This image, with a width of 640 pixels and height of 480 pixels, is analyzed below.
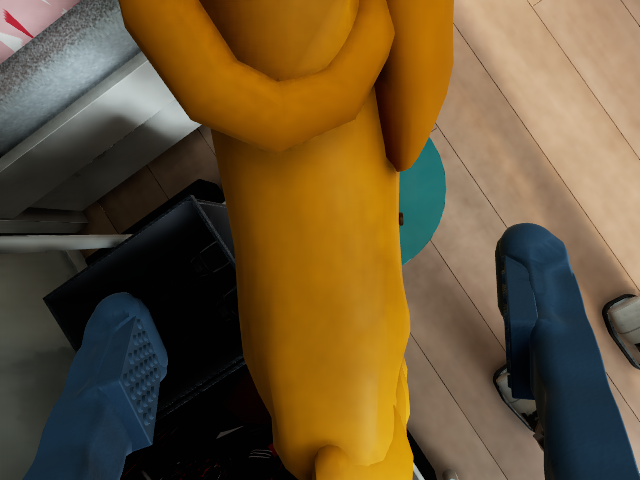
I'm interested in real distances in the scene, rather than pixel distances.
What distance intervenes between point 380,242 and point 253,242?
4.2 centimetres

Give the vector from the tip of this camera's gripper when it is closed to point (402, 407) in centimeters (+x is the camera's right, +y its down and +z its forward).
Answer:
(4.4, 7.2, 10.5)

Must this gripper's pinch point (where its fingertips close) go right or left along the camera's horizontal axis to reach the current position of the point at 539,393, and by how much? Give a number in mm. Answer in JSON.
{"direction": "right", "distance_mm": 42}

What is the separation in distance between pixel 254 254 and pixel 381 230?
4.3 cm

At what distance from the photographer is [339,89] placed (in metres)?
0.107

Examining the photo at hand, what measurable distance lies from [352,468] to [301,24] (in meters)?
0.160

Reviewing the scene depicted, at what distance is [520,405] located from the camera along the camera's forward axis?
1156mm

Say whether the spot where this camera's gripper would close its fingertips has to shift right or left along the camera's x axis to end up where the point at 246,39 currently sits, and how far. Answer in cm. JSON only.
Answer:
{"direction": "left", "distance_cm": 1.8}

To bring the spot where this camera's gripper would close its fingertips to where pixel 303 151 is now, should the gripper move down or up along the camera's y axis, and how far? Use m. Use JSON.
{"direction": "up", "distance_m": 0.043}

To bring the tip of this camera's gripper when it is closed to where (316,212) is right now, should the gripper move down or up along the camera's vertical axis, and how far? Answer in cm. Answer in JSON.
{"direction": "up", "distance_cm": 2.6}

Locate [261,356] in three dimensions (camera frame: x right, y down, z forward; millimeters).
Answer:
(-21, 42, 162)

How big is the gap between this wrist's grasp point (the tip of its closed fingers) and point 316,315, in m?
0.019

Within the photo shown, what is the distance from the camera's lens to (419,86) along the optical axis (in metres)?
0.125

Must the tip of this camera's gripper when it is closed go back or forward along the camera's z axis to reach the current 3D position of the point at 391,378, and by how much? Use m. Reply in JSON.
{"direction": "forward", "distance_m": 0.038}

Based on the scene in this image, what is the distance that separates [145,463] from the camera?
60.4cm

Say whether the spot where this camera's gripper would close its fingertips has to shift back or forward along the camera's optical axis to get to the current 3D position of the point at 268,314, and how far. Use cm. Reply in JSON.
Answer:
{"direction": "forward", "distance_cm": 1.8}

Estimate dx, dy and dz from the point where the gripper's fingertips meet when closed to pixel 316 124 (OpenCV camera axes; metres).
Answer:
(-0.001, -0.046, -0.026)

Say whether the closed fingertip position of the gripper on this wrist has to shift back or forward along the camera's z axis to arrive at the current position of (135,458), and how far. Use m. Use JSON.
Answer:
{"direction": "forward", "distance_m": 0.477}

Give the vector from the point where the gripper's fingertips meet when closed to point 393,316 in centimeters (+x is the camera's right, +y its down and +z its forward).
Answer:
(2.7, 1.0, 2.9)

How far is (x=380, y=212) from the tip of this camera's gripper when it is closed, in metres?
0.035
